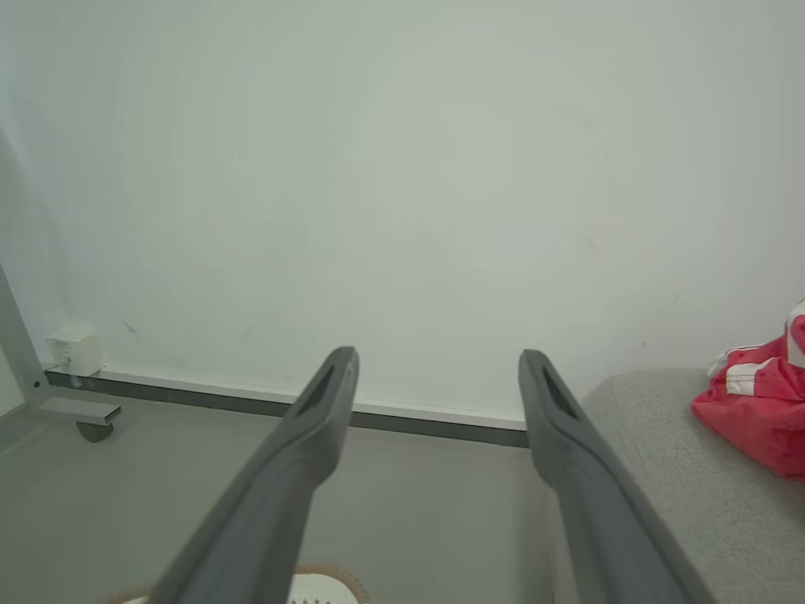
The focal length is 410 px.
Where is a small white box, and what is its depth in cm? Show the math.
Position in the image: (73, 342)
Endpoints: (66, 327), (86, 375)
Size in the image = √((86 − 66)² + (375 − 327)²) = 52 px
Real size ≈ 11.3 cm
Depth = focal length × real size / size in the image = 410 × 11.3 / 52 = 89.1 cm
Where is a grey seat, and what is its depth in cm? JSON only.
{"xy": [748, 518], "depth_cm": 27.6}
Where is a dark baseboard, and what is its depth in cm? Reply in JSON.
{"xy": [501, 437], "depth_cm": 82.9}
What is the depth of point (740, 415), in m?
0.306
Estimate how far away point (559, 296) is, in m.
0.692
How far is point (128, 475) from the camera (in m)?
0.735
